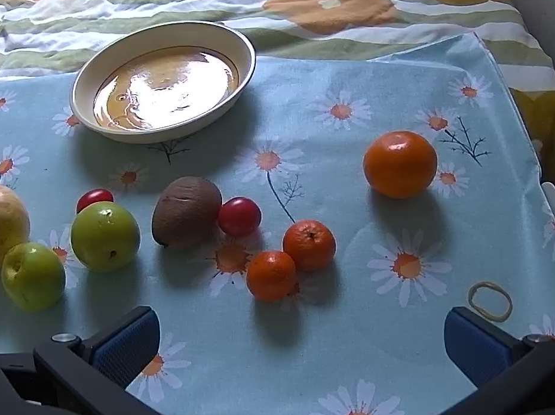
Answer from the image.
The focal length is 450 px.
Question: Which way should the gripper drift, left or right, to bump into the brown kiwi?
A. left B. right
Answer: A. left

Question: If this photo were flipped top-to-bottom, on which side would the brown kiwi appear, left or right?
A. right B. left
Answer: B. left

